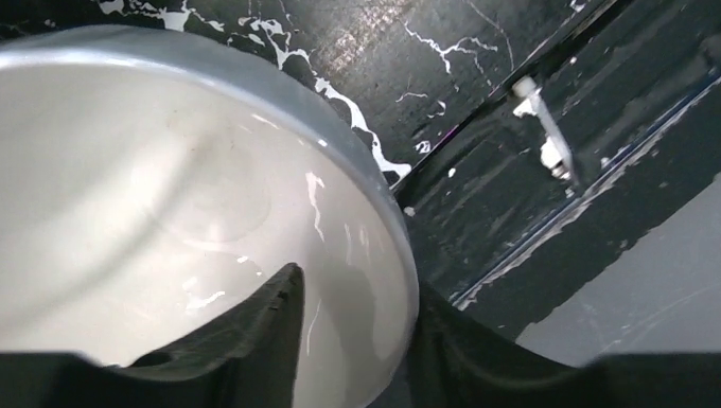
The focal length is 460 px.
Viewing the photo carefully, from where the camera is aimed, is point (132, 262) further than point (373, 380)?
Yes

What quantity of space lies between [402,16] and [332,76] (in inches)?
1.39

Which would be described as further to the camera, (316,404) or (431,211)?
(431,211)

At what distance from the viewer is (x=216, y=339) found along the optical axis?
8.5 centimetres

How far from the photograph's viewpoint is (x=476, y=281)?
0.25 meters

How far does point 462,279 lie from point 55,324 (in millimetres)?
183

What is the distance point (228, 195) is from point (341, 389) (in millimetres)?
82

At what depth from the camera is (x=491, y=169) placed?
219 millimetres

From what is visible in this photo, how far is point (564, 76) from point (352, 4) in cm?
10.2

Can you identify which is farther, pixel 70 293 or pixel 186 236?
pixel 186 236

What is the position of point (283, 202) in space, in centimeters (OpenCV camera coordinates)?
(-2.8, 0.0, 16.6)

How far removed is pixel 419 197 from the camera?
218 mm

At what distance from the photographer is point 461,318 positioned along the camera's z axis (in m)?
0.10

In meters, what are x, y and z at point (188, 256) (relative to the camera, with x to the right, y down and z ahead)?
(-0.066, 0.020, 0.174)

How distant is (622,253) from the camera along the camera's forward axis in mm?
260

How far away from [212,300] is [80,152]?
6.9 cm

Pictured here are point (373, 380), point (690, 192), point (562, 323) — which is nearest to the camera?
point (373, 380)

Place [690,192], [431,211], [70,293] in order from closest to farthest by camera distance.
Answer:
[70,293] < [431,211] < [690,192]

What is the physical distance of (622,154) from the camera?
0.23 m

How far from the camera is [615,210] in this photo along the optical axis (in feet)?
0.80

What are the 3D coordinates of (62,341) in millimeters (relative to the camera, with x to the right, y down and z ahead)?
(-98, 45, 147)

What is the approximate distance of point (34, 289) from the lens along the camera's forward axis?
5.59 inches

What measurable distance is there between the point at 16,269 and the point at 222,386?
113 millimetres
